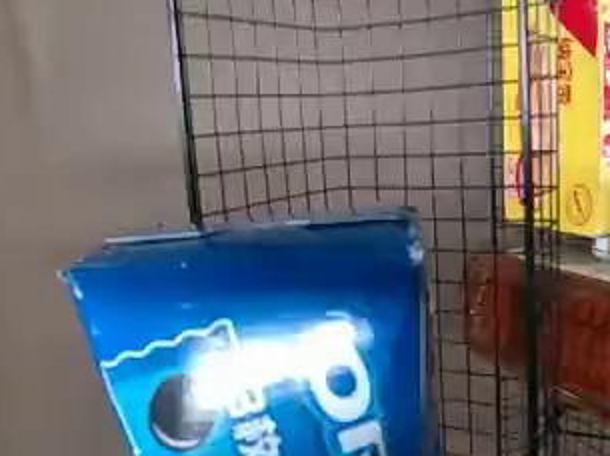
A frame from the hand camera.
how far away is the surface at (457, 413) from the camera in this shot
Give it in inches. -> 27.6 inches
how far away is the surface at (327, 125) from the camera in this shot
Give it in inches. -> 29.2 inches
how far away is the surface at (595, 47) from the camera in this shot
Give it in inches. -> 15.5 inches
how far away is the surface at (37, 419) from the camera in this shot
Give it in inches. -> 42.1 inches
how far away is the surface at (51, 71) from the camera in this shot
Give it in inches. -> 37.0 inches
